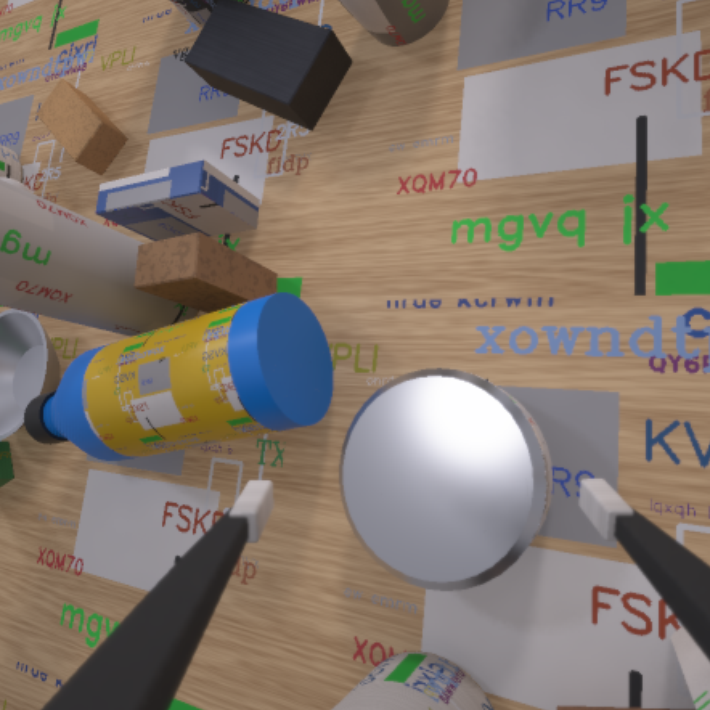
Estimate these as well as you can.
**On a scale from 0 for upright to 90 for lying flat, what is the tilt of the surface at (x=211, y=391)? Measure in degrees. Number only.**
65

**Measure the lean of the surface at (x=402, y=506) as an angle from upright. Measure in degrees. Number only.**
90

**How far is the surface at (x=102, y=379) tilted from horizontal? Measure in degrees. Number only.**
6

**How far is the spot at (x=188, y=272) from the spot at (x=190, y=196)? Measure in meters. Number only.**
0.06

